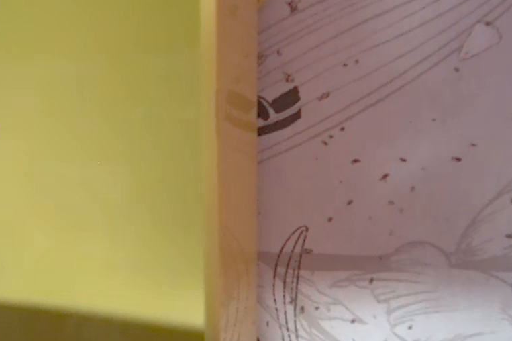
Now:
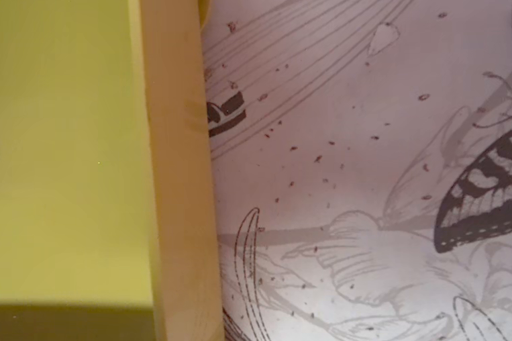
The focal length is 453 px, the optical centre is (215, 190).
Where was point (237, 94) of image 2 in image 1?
[293, 90]
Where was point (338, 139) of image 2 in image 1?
[411, 157]
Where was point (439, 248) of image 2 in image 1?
out of view
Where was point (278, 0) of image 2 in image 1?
out of view
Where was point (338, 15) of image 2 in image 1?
[427, 6]
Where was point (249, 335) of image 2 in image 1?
out of view
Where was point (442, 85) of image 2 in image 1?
out of view
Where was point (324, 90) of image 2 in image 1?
[400, 96]
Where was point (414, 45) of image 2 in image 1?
out of view
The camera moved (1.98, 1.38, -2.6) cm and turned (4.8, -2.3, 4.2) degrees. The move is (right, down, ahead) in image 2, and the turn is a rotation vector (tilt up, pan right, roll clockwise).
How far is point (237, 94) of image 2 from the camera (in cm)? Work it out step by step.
In image 1: (293, 90)
Lens distortion: small, but non-square pixels can throw off triangulation
Depth ≈ 16.7 cm
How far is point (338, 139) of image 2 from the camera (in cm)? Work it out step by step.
In image 1: (411, 157)
Lens distortion: small
Corrected for the turn = (411, 157) rotated by (-4.8, 2.3, -4.2) degrees = (431, 180)
Parallax in x = 431 − 338 = 93 px
Pixels from centre = 431 − 215 = 216 px
Depth = (focal length × move right − pixels from centre × move ahead) ÷ parallax = (453 × 1.98 − 216 × (-2.6)) ÷ 93 = (896.94 − (-561.6)) ÷ 93 = 1458.54 ÷ 93 = 15.7 cm
